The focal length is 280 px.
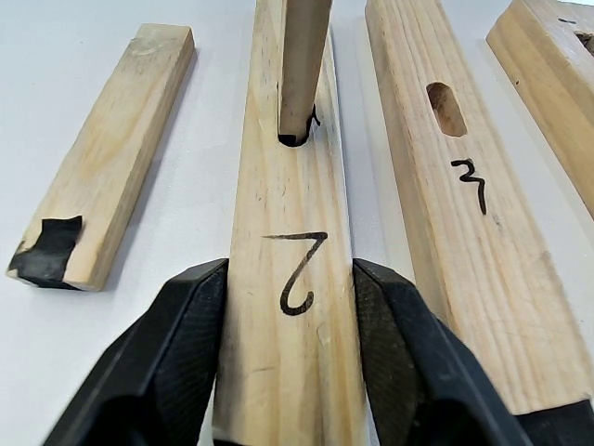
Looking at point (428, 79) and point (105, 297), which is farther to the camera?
point (428, 79)

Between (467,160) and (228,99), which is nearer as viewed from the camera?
(467,160)

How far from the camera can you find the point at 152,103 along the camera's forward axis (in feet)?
0.43

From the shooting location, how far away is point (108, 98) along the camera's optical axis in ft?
0.43

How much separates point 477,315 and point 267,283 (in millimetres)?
67

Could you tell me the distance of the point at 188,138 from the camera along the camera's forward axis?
14.0 cm

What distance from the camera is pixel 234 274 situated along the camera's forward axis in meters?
0.09

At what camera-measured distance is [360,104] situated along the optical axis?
16.1cm

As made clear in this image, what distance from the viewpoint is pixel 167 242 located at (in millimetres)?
115

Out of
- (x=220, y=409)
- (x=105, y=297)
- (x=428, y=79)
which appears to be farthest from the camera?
(x=428, y=79)

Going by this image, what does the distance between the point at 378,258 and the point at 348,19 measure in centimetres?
17.9

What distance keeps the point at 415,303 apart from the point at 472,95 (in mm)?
125

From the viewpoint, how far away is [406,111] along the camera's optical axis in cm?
13.0

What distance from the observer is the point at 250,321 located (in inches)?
3.33

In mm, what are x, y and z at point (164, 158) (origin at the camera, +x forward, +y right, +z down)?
(133, -62, -40)

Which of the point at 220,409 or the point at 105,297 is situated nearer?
the point at 220,409

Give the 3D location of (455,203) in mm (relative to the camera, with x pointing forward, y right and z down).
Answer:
(107, 60, -15)

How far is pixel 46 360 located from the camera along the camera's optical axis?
0.09 metres

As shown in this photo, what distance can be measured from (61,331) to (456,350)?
120 mm

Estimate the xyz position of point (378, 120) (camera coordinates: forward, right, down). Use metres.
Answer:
(0.156, 0.045, -0.068)

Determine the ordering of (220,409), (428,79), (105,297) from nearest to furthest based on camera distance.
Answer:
(220,409), (105,297), (428,79)

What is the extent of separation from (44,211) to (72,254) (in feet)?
0.07
